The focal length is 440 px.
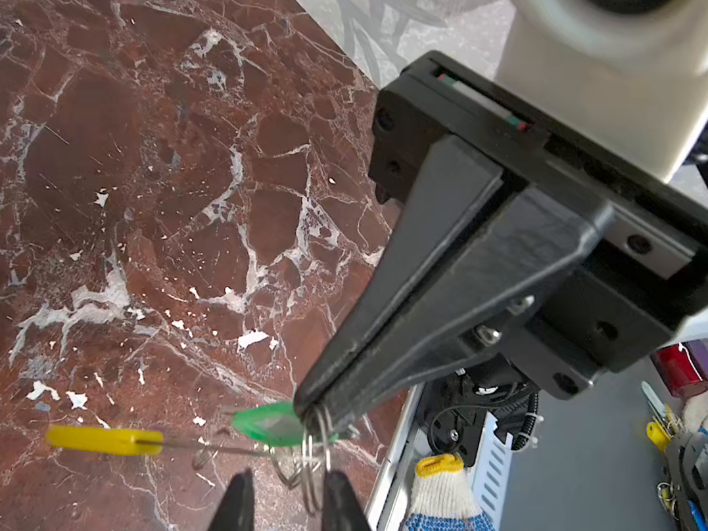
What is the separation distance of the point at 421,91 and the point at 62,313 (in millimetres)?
270

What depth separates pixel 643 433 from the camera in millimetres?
655

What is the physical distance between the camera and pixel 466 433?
0.446m

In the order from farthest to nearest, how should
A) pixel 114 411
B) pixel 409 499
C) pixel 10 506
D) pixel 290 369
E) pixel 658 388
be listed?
pixel 658 388, pixel 409 499, pixel 290 369, pixel 114 411, pixel 10 506

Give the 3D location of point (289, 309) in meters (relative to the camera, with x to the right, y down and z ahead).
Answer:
(-0.060, 0.036, 0.389)

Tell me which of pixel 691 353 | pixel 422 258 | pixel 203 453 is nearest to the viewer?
pixel 422 258

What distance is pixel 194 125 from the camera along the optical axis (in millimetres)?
399

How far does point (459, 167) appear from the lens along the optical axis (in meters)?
0.123

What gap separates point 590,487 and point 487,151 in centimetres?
53.9

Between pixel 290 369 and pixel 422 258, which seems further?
pixel 290 369

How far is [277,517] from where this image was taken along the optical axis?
31.8cm

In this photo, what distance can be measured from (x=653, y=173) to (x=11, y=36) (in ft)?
1.421

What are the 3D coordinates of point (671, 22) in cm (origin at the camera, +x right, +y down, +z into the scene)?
(4.7, -3.4, 7.3)

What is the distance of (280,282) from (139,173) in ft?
0.491

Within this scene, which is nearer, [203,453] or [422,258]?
[422,258]

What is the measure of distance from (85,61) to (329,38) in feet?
1.111

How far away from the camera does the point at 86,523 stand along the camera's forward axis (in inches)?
9.69

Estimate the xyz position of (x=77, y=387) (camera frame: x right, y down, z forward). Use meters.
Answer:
(-0.180, 0.074, 0.266)

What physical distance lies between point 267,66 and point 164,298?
298 mm

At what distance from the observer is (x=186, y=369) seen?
1.031ft

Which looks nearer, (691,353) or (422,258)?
(422,258)

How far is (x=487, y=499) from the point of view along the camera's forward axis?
44.3cm

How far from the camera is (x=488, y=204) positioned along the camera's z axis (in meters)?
0.123
